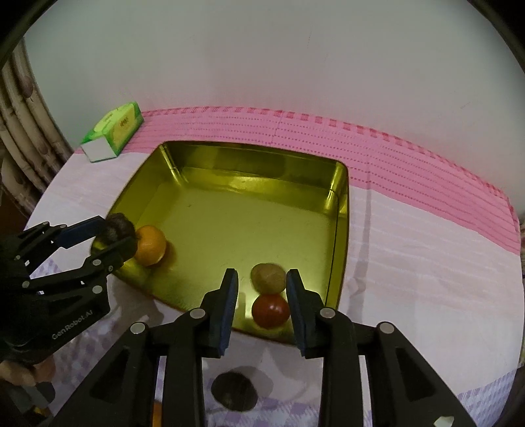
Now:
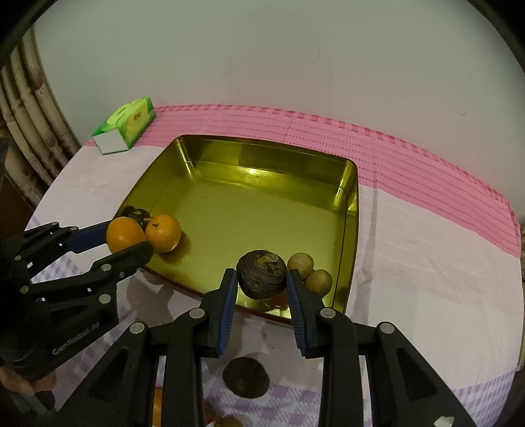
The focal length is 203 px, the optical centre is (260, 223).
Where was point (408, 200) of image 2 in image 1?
[403, 201]
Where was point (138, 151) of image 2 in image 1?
[125, 158]
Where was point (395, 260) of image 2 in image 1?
[391, 266]
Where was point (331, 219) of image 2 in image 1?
[323, 224]
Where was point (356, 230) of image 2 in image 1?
[347, 239]
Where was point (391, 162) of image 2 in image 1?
[385, 160]
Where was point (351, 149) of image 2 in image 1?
[343, 148]
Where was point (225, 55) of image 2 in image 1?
[211, 55]
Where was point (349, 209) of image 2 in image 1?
[341, 212]
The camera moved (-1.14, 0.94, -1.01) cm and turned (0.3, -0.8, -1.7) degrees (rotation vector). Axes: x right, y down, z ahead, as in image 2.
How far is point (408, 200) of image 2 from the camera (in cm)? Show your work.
Match in image 1: (403, 201)
Lens distortion: too large to triangulate
Depth by eye ≈ 23.2 cm
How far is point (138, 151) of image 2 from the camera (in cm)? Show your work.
Match in image 1: (125, 158)
Lens distortion: too large to triangulate
Depth by eye ≈ 32.3 cm
